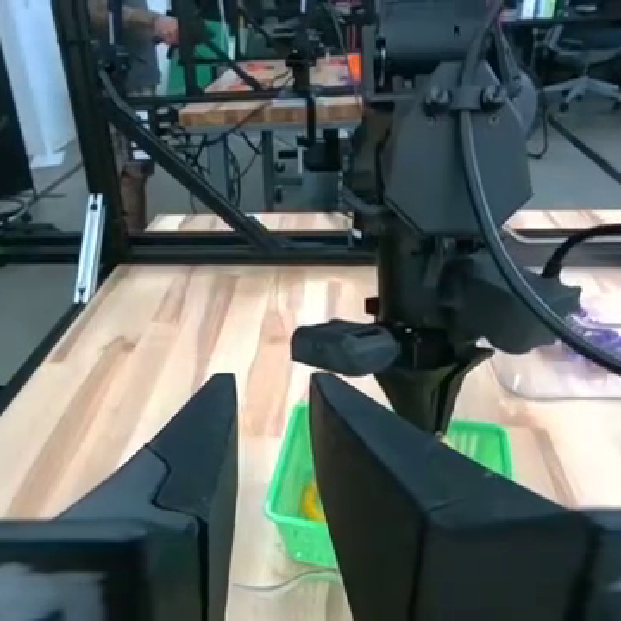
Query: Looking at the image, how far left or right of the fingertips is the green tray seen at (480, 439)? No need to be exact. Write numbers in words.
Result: Right: seventeen centimetres
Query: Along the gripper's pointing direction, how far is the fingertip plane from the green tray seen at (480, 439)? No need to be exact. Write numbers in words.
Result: Twenty-five centimetres
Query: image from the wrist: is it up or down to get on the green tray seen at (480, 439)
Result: Down
